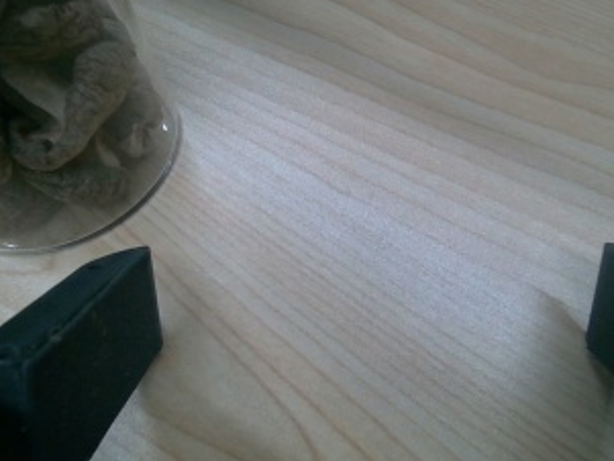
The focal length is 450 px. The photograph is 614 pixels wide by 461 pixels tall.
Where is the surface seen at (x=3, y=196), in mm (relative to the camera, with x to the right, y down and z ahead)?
(-72, -8, 109)

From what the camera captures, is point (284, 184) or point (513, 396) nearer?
point (513, 396)

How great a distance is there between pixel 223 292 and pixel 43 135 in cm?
5.4

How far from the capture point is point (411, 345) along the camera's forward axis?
0.103m

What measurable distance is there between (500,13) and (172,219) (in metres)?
0.136

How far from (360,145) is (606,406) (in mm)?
90

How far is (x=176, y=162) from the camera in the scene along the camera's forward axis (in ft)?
0.431

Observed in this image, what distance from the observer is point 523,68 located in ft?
0.471

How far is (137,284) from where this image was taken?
78mm

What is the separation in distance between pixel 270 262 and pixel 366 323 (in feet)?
0.095

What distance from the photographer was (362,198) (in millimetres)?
122

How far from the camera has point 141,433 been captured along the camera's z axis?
0.322 feet

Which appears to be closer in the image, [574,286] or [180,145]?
[574,286]

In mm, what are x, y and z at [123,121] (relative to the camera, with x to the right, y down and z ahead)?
(-47, -28, 115)

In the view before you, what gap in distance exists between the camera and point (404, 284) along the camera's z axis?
11.0 cm

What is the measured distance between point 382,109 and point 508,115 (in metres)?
0.039

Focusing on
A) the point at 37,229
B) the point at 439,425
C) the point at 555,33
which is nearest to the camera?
the point at 439,425

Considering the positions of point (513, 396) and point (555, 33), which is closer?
point (513, 396)

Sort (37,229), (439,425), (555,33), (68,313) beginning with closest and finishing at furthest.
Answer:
1. (68,313)
2. (439,425)
3. (37,229)
4. (555,33)

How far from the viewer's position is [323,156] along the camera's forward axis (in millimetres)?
130

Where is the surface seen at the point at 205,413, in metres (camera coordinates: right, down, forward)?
(-0.022, 0.040, 0.099)

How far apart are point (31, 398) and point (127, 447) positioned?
51 mm

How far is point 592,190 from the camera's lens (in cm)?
12.0
